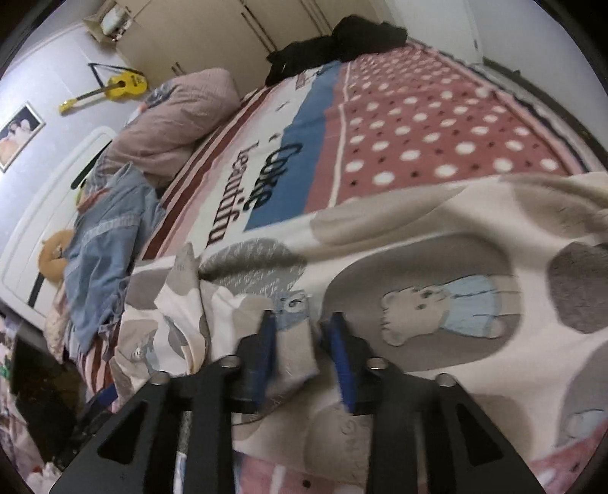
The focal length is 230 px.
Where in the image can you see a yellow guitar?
[122, 85]

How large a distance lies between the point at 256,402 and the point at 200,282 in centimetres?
15.0

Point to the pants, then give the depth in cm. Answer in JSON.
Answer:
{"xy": [417, 266], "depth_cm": 12.1}

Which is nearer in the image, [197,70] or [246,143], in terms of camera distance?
[246,143]

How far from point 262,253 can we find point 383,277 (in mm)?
93

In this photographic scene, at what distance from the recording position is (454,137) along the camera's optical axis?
6.92 inches

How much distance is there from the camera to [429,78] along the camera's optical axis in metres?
0.274

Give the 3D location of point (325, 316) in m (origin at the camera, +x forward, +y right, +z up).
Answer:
(0.136, 0.016, -0.034)

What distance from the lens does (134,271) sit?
0.268m

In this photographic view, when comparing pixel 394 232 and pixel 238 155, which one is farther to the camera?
pixel 238 155

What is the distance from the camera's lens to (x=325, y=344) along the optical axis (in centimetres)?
11.8

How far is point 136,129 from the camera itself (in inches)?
21.25

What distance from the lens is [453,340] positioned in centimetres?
9.0

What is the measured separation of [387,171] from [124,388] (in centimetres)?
36.6

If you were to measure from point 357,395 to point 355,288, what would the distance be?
0.075 m

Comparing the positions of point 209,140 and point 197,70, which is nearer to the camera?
point 209,140

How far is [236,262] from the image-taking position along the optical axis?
19.5 cm

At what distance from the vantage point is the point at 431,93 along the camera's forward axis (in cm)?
24.1

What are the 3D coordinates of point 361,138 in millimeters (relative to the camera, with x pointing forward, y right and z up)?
(252, 76, 146)
